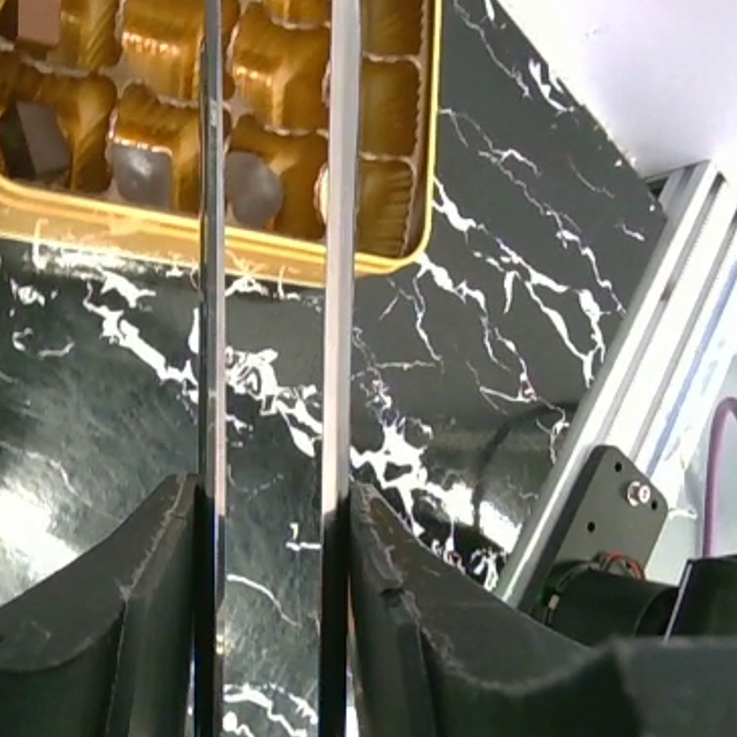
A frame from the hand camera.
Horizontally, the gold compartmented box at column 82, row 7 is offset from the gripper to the left.
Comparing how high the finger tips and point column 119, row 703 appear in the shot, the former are higher.
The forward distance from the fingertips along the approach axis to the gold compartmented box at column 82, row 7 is 8.3 inches.
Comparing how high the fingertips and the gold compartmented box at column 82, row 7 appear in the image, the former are lower.
